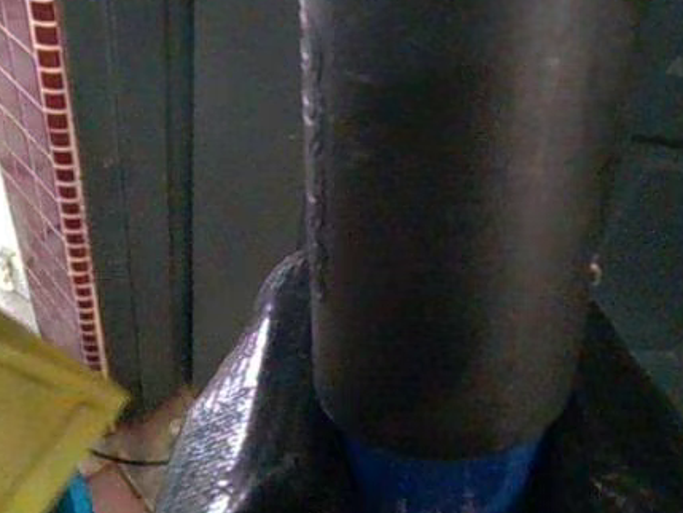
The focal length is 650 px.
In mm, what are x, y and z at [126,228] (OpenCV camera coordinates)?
(-221, -30, 672)

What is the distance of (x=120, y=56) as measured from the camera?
1.756 feet

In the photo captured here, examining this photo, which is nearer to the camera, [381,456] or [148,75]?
[381,456]

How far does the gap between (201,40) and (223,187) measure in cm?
16.4

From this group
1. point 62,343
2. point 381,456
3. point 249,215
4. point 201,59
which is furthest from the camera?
point 62,343

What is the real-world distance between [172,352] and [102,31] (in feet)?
1.538

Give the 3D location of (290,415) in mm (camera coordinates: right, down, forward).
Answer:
(-5, 15, 64)

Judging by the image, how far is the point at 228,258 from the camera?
74.3 centimetres

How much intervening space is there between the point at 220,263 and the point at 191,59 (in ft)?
0.838

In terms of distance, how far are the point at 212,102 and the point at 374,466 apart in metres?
0.572

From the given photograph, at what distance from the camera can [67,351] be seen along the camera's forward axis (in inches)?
31.96

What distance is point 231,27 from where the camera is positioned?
0.543 metres

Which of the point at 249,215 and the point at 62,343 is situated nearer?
the point at 249,215

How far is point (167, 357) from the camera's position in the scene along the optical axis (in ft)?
2.830

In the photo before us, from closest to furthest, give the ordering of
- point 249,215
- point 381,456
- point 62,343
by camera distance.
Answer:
point 381,456 < point 249,215 < point 62,343

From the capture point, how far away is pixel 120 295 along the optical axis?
731 millimetres

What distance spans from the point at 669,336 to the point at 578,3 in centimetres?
95.2

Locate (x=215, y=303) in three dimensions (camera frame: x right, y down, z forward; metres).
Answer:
(-0.153, 0.056, 0.798)

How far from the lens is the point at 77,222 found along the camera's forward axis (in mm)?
631

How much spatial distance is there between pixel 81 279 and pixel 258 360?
0.672 meters

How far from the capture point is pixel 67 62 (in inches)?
20.03

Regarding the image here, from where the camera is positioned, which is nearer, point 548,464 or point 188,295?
point 548,464

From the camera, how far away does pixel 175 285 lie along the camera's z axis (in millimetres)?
782
